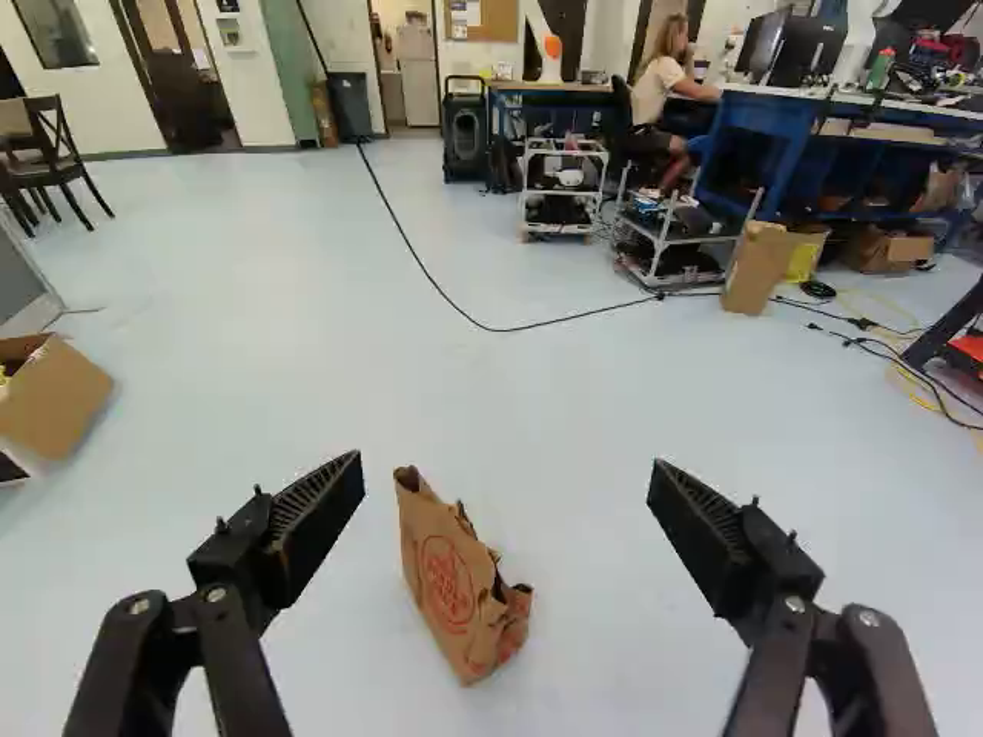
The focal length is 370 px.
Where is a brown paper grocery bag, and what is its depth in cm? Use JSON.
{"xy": [455, 582], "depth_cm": 76.9}
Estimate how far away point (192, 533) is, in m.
1.050
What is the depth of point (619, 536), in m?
1.066
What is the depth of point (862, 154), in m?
2.086
